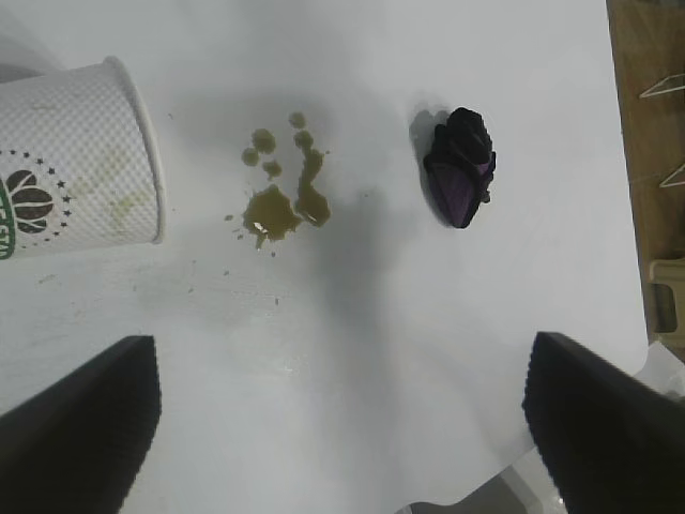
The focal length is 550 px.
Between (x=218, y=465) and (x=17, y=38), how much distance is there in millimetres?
257

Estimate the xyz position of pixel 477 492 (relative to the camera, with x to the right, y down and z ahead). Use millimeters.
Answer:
(107, 208, 460)

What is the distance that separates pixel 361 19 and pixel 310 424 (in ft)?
0.919

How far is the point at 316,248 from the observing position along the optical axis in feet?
1.215

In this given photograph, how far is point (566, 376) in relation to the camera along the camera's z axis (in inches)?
4.19

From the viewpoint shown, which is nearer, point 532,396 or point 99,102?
point 532,396

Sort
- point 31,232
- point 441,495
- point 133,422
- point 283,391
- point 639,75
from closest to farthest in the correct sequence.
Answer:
point 133,422, point 31,232, point 283,391, point 441,495, point 639,75

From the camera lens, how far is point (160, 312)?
31.9 cm

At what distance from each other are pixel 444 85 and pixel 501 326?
0.208 metres

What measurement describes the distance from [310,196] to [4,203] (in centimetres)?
19.2

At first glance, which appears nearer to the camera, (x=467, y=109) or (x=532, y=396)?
(x=532, y=396)

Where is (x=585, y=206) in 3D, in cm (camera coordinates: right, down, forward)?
(23.3, -3.5, 54.5)

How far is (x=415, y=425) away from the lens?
1.382 feet

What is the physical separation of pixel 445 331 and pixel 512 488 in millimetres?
164

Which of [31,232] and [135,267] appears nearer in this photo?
[31,232]

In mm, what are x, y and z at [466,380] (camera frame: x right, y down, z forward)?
(96, 114, 452)

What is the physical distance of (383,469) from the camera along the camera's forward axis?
0.403 metres

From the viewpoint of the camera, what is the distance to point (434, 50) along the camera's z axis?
42.6 cm

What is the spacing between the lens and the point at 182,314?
326 millimetres

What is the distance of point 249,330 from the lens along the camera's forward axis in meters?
0.347

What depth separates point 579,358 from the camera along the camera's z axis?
10.5 cm

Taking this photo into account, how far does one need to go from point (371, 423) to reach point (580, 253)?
28.1 centimetres

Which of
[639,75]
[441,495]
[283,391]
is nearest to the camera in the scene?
[283,391]
